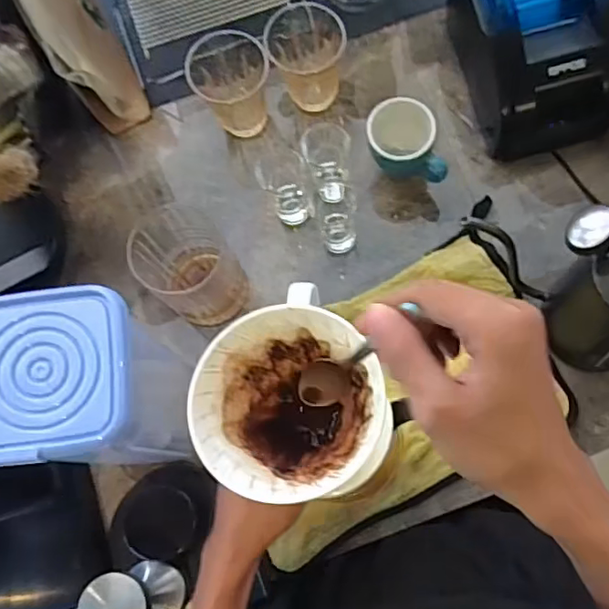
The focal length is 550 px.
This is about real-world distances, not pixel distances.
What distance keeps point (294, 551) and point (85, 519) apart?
0.635 ft

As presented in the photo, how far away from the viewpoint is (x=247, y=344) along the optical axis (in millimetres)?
346

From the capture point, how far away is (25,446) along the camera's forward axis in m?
0.347

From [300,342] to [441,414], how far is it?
0.134 meters

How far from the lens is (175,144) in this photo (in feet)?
2.154

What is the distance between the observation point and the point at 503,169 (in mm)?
586

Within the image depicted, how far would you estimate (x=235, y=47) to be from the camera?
23.17 inches

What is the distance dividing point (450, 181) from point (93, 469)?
0.457 m

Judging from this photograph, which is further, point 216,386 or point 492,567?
point 492,567

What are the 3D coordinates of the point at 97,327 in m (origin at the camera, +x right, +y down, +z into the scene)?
(-0.126, 0.018, 0.367)

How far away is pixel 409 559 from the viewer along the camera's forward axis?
417 mm

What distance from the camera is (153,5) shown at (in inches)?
25.37

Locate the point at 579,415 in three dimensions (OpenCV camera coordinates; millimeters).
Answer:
(255, 103, 476)

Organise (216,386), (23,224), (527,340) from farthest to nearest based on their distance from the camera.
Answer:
(23,224)
(216,386)
(527,340)

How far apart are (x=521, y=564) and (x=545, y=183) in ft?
1.244

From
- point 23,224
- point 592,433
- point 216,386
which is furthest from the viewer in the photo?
point 23,224

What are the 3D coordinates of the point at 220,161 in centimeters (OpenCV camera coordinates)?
(-8.6, -14.9, 65.7)

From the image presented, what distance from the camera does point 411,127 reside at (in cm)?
57.3

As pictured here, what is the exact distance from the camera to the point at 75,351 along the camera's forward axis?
0.365 metres

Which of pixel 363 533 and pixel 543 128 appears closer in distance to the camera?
pixel 363 533

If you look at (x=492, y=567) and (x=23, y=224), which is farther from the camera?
(x=23, y=224)

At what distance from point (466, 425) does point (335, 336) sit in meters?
0.117

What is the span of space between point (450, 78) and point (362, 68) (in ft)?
0.310
